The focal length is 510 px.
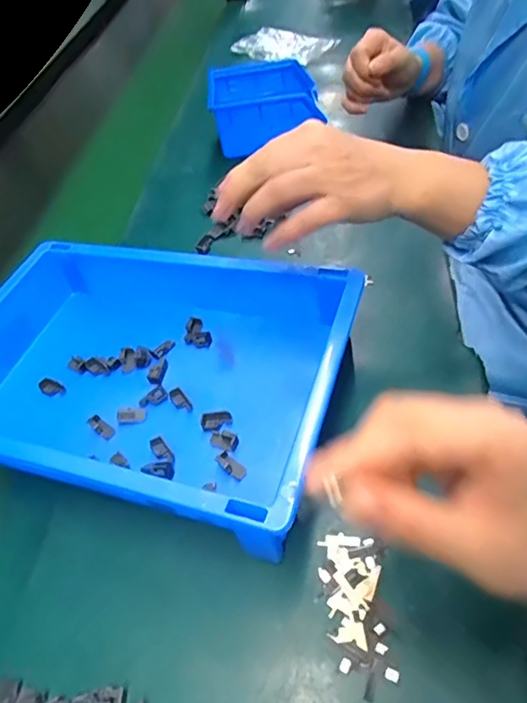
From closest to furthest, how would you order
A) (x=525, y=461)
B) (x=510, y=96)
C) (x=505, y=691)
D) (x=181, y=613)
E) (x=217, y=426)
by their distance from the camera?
(x=525, y=461), (x=505, y=691), (x=181, y=613), (x=217, y=426), (x=510, y=96)

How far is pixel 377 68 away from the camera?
54.7 cm

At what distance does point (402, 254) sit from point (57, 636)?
40.5cm

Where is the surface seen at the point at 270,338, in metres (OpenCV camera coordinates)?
(0.006, -0.011, 0.429)

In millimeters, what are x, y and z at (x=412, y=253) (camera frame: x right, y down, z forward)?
(140, -92, 476)

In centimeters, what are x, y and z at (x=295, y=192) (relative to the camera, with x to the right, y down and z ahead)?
(2.0, -10.1, 32.1)

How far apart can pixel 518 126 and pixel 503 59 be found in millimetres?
121

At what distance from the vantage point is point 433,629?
288 mm

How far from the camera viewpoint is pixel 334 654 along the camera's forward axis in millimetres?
285

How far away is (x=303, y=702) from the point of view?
0.274 m

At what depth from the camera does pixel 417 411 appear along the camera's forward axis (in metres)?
0.226

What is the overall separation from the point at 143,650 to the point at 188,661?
0.092ft

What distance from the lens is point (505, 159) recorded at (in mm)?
365

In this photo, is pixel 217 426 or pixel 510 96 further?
pixel 510 96

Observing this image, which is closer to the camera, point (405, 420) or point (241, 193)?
point (405, 420)

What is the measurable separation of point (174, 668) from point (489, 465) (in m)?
0.213

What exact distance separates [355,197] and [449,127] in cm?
41.3

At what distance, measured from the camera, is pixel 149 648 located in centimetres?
29.7

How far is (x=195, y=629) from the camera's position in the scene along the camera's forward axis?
30.1 cm

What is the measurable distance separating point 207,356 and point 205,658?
0.731 feet

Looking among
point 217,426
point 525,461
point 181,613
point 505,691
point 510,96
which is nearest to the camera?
point 525,461

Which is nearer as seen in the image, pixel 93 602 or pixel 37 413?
pixel 93 602

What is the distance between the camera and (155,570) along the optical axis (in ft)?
1.071
